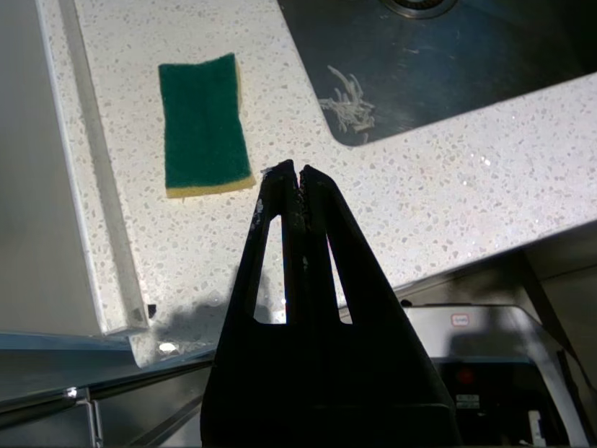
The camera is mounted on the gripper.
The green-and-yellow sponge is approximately five centimetres in width.
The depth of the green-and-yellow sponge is thirty-three centimetres.
